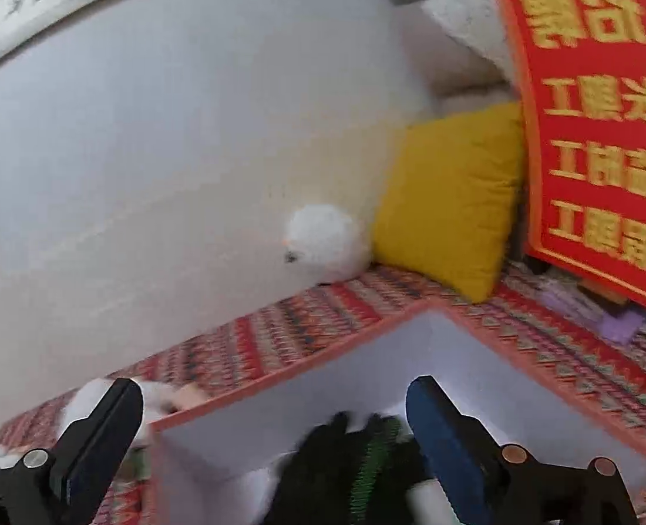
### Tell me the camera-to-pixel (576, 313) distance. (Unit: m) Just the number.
0.444

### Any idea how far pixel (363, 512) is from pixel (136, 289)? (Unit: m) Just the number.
0.688

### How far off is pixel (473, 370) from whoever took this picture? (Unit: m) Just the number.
0.351

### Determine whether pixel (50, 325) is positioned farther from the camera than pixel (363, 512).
yes

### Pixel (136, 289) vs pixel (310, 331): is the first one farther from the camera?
yes

